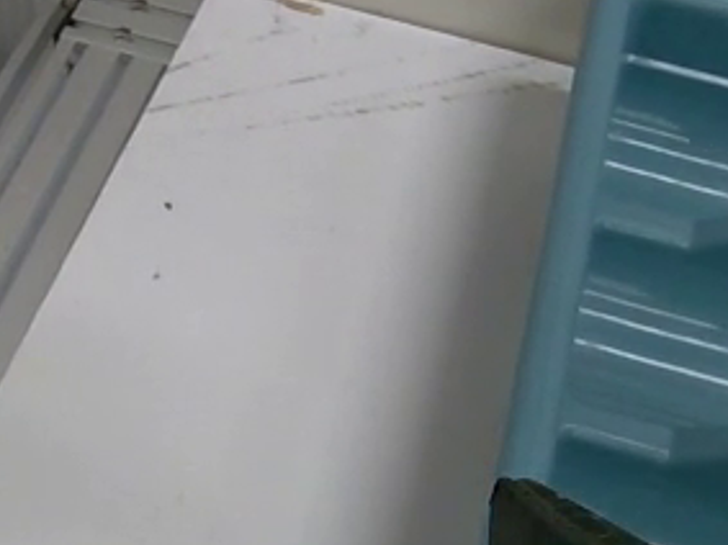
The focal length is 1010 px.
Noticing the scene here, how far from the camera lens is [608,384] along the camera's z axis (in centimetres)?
49.0

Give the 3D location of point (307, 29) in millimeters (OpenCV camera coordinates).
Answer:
(-37, -149, 643)

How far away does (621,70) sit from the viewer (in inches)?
20.70

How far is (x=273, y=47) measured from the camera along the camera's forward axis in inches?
24.79

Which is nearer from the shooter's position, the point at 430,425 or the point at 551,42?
the point at 430,425

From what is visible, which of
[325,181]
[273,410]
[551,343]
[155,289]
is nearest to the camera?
[551,343]

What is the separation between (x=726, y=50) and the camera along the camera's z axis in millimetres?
573

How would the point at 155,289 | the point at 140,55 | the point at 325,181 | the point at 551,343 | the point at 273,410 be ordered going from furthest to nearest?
the point at 140,55 → the point at 325,181 → the point at 155,289 → the point at 273,410 → the point at 551,343

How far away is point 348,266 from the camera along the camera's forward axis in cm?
53.7

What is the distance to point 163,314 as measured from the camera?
0.501 meters

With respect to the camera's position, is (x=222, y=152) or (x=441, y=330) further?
(x=222, y=152)

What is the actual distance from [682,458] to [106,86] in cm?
39.2

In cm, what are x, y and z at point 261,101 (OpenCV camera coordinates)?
(-6.2, -9.9, 60.1)

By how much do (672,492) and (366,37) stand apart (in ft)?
1.115

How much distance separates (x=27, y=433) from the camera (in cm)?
45.0

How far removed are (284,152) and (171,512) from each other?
22.7 cm

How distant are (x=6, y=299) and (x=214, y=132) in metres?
0.154

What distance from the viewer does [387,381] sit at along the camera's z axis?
1.630 ft

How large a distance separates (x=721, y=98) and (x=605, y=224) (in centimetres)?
12.6

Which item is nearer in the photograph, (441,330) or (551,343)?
(551,343)

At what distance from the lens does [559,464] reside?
1.439 feet

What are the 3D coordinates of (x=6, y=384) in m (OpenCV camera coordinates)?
(-0.171, 0.053, 0.463)

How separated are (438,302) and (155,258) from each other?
0.486 feet
